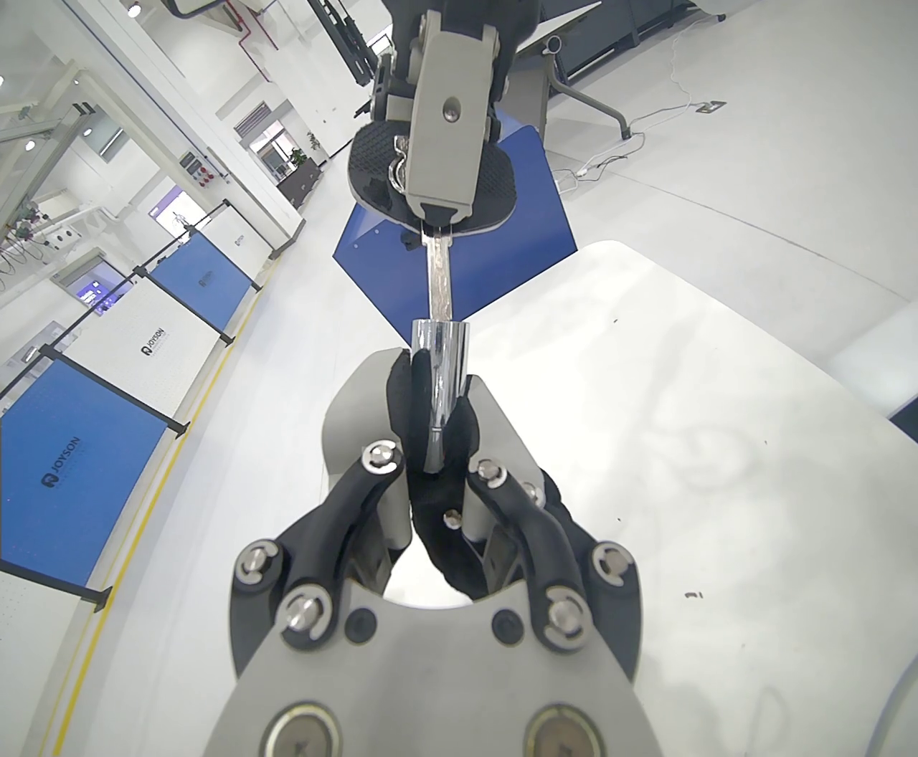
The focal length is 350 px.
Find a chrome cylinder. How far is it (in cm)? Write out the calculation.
Position in the image: (445, 340)
Edges: (433, 472), (441, 321)
Span in pixels = sqrt((441 - 433)^2 + (472 - 321)^2) = 151 px
Actual span: about 4.9 cm
Depth = focal length * actual span / span in pixels = 350 * 4.9 / 151 = 11.4 cm
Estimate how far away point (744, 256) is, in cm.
112.3
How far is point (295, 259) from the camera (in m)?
4.96
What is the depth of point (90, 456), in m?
2.34
